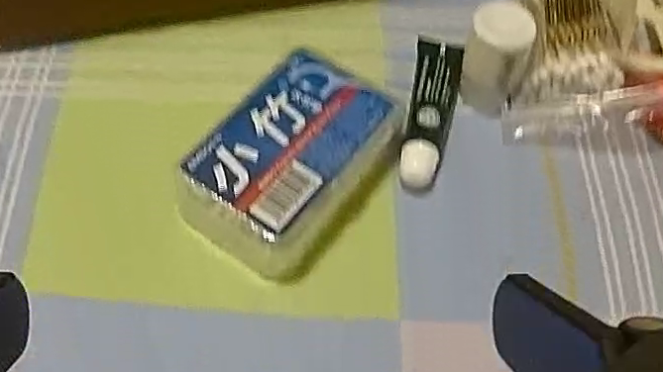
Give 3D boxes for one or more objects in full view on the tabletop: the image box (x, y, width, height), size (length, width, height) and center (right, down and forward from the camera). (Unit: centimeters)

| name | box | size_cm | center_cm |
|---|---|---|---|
| blue and white box | [178, 49, 223, 230] | [8.2, 5.6, 2.9] | [-1.5, -0.6, 28.4] |

